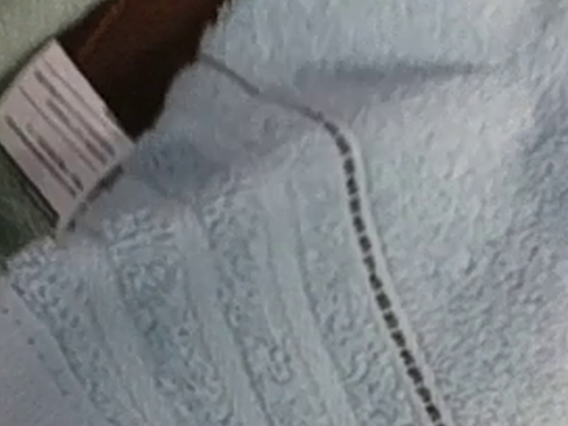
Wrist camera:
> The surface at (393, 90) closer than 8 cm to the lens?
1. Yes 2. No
2.
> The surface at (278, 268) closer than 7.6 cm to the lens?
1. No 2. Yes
1.
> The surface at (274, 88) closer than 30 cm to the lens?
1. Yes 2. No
1.
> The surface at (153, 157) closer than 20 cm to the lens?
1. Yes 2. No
1.
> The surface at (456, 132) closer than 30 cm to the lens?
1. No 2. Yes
2.
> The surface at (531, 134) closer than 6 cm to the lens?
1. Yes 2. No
2.
